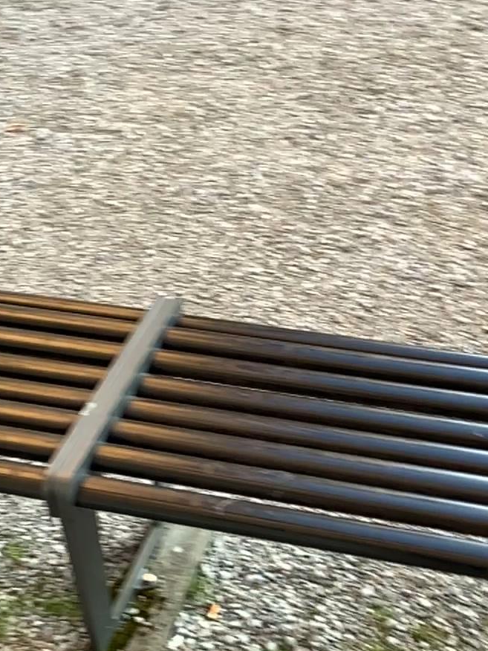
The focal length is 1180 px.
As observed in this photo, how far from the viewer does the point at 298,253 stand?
3.23 m

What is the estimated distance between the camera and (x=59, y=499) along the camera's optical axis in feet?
5.46

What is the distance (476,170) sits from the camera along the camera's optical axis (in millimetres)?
3665

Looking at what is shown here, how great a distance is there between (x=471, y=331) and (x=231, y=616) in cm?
109

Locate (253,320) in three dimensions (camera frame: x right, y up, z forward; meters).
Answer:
(0.02, 0.01, 2.93)

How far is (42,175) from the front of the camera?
369cm

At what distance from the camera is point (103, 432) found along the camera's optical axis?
5.72ft

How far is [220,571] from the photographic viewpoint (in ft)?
7.08

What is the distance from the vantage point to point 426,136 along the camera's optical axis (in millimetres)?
3891

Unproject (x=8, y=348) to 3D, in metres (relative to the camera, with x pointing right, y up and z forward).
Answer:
(-0.39, -0.04, 1.96)

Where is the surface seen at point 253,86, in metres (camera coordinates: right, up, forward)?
(0.04, 0.86, 4.31)

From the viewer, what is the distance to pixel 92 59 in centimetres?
459

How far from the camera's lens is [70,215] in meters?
3.47
